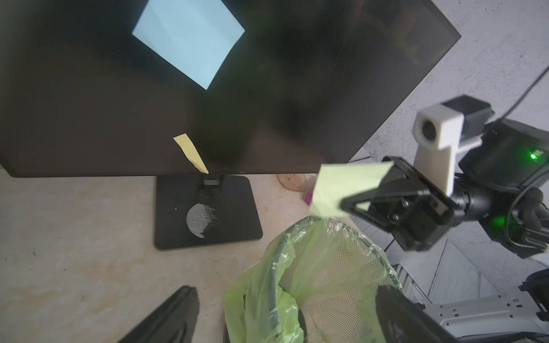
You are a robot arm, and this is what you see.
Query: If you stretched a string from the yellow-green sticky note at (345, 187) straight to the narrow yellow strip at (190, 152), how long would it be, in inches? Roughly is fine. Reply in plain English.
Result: The distance is about 10 in.
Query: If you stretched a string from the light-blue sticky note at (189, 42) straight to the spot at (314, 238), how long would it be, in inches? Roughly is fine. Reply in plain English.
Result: The distance is about 12 in.
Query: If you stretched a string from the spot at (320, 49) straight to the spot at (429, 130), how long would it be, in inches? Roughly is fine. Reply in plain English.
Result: The distance is about 7 in.
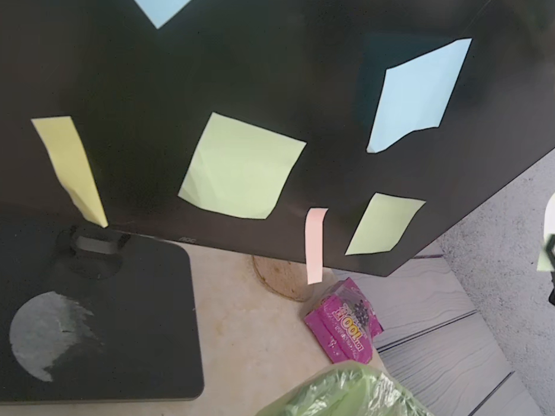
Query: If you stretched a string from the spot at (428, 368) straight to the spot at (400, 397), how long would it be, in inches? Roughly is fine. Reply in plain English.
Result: The distance is about 23 in.
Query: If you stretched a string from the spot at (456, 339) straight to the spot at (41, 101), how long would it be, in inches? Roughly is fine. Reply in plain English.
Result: The distance is about 31 in.
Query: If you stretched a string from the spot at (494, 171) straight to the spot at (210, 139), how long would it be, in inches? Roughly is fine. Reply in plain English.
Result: The distance is about 12 in.
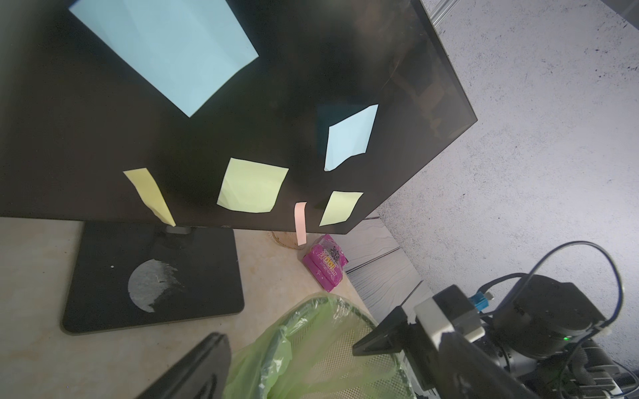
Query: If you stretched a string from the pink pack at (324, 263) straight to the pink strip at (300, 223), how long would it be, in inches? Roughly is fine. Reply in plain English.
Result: The distance is about 12 in.
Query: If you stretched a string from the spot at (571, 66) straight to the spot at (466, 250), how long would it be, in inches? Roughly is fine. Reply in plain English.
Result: The distance is about 20 in.
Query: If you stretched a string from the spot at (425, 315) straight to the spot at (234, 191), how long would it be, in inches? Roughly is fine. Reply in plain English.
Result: The distance is about 10 in.
